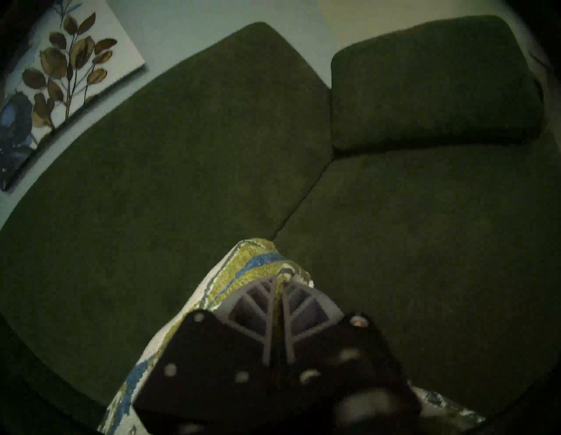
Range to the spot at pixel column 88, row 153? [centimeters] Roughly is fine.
32 centimeters.
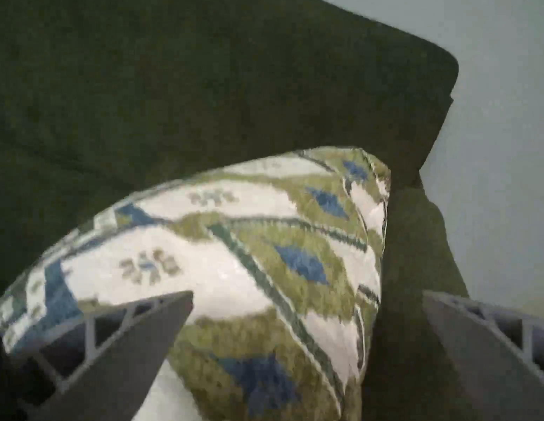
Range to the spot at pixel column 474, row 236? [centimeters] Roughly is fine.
115 centimeters.
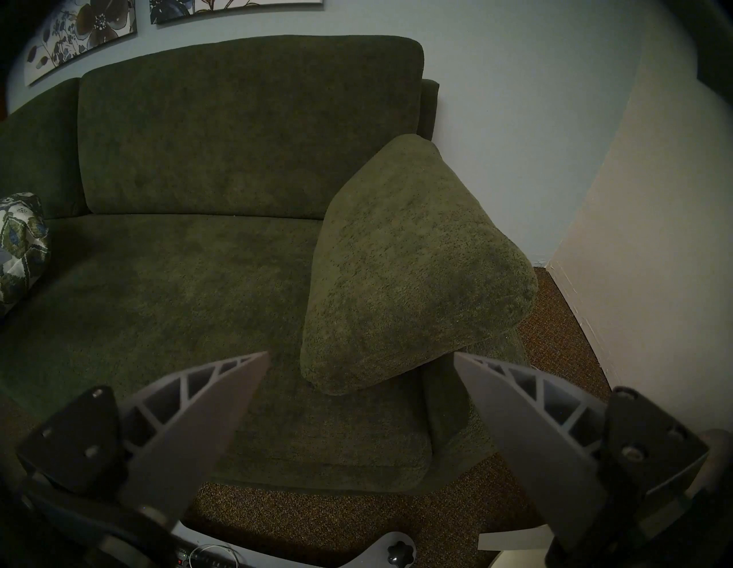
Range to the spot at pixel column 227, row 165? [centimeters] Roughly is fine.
66 centimeters.
